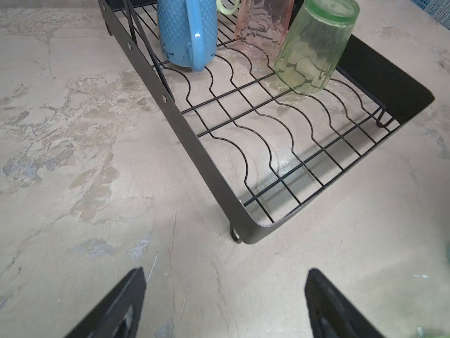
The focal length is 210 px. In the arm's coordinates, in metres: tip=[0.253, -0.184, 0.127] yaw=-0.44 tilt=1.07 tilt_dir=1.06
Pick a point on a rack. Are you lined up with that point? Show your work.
Rack: pixel (393, 83)
Going straight down, the gripper lands at: (209, 298)
Offset right in the image ≈ 0.238 m
Offset up in the image ≈ 0.232 m
Image right, in the arm's axes = (cos(yaw), sin(yaw)) = (cos(-0.44), sin(-0.44)) = (0.905, -0.426)
Image up, in the arm's axes = (-sin(yaw), cos(yaw)) = (0.426, 0.905)
Move = offset right · image right + offset up · image up = 0.238 · (0.905, -0.426) + 0.232 · (0.426, 0.905) = (0.314, 0.109) m
Goal = tip + move = (0.253, -0.184) + (0.314, 0.109) = (0.567, -0.075) m
Distance to move = √(0.314² + 0.109²) = 0.332 m
Lined up (within 0.02 m)? 0.332 ≥ 0.02, so no
